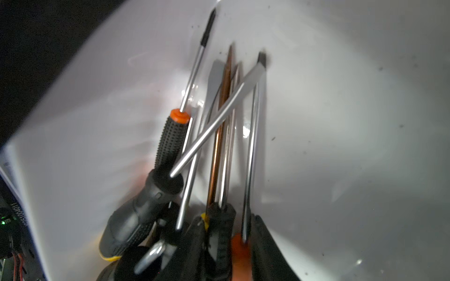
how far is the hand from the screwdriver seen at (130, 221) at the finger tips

6.0 centimeters

